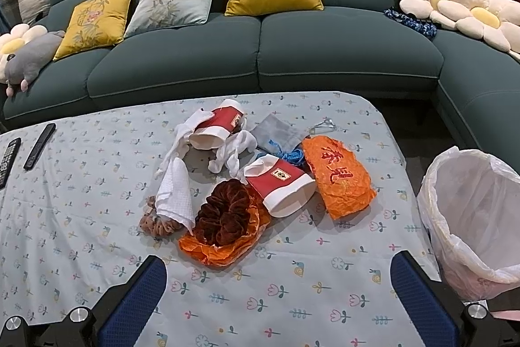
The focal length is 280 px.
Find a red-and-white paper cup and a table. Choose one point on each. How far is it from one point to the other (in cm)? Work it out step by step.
Red-and-white paper cup: at (284, 186), depth ≈ 36.3 cm
Table: at (51, 242), depth ≈ 34.4 cm
Gap across the image ≈ 40.6 cm
Depth gap = 36.3 − 34.4 = 1.9 cm
Total distance = √(gap across the image² + depth gap²) = √(40.6² + 1.9²) = 40.6 cm
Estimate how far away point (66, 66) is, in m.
0.935
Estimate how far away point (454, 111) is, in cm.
78.1
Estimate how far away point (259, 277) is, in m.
0.320
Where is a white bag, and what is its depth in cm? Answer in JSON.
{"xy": [483, 219], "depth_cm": 43.9}
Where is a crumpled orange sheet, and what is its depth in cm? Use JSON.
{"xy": [217, 253], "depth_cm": 32.2}
